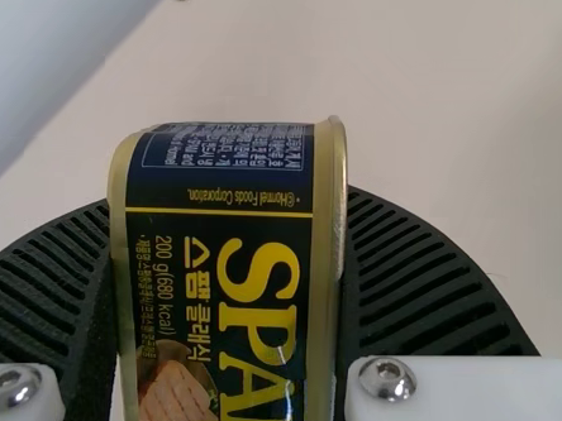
How far is the surface at column 463, row 402 from where the picture was taken? In centimeters, please. No need to be exact. Don't use digits.

seven centimetres

Would you say the surface at column 372, row 161 is behind the surface at column 79, row 223, depth-wise, from the camera's view? Return a boolean.

true

Hey, which is nearer the camera, the surface at column 561, row 75 or the surface at column 232, row 287?

the surface at column 232, row 287

How far from the surface at column 461, row 167 is the surface at column 232, row 287? In centimeters, please. No need to be exact. Don't use digits.

twenty-six centimetres

Which lies at the greater depth: the surface at column 244, row 109 or the surface at column 461, row 167?

the surface at column 244, row 109

